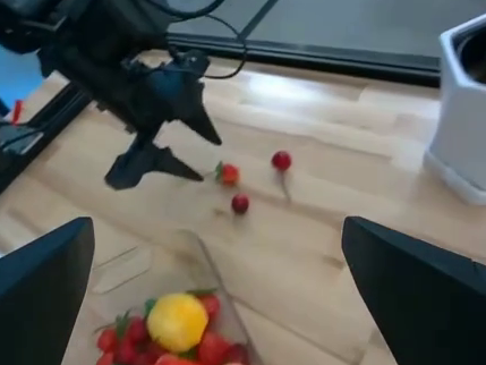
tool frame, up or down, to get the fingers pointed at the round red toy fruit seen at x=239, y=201 Down
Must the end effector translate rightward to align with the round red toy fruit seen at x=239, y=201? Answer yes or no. Yes
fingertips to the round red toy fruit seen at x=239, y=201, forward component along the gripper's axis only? 30cm
